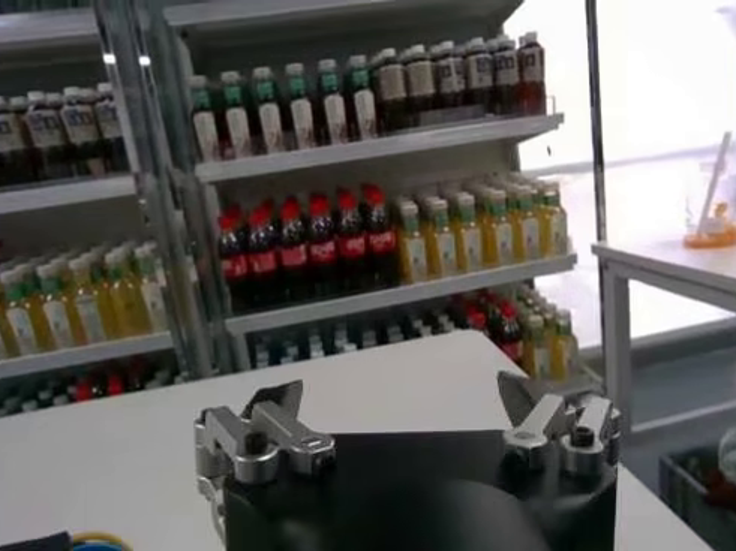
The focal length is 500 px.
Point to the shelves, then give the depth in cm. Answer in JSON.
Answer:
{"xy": [400, 291], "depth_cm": 121.1}

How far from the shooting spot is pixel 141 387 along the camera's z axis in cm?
127.0

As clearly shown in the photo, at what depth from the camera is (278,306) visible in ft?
3.963

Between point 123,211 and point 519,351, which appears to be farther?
point 123,211

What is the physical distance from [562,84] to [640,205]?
1.895ft

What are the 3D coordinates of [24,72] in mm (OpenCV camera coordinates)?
(-874, -517, 1305)

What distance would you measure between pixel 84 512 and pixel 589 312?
1.699 meters

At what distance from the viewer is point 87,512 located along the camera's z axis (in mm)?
426

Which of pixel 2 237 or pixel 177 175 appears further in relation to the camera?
pixel 2 237

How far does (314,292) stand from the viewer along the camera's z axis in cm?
122.8

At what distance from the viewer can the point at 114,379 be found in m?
1.257

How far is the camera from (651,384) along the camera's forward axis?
190.0 centimetres

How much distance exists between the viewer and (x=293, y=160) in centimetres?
115.2

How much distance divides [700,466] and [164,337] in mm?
1375

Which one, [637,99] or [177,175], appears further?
[637,99]

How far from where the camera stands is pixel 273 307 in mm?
1203

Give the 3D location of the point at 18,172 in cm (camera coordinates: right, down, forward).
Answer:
(-77.8, -22.8, 113.9)

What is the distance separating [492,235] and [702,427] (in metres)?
0.978
